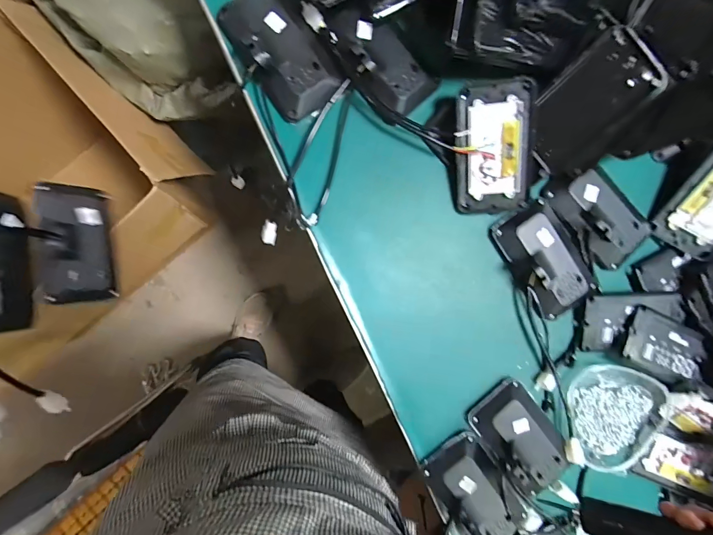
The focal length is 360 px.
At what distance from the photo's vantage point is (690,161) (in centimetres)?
51.1

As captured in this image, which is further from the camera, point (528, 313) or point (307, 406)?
point (307, 406)

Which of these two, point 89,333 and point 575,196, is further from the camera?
point 89,333

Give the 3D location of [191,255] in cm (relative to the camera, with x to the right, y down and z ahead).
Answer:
(-55.6, -4.2, 121.2)

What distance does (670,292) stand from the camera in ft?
1.752

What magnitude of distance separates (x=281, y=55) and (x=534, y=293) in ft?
1.476

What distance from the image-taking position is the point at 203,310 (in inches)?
48.92

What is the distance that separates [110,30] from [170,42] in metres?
0.090

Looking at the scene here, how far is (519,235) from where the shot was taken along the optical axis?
48.9 centimetres

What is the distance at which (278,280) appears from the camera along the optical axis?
4.158ft

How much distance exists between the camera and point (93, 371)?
113.1 cm

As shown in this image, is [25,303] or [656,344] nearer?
[25,303]

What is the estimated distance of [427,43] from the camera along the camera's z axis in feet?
1.551

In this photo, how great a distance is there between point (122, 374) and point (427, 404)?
109.2cm

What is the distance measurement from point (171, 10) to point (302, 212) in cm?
41.0

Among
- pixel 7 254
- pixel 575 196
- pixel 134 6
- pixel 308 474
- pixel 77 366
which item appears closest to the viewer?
pixel 308 474

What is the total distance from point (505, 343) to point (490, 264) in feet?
0.380

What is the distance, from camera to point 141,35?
1.932ft

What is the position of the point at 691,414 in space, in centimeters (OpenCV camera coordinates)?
(49.0, 21.5, 52.5)

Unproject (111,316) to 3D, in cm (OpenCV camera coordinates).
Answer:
(-78.0, 15.8, 114.5)

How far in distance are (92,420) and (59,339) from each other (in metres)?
0.425

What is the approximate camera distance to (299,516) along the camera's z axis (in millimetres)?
276

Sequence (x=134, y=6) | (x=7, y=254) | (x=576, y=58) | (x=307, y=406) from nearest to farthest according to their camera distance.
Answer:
(x=7, y=254) < (x=576, y=58) < (x=134, y=6) < (x=307, y=406)
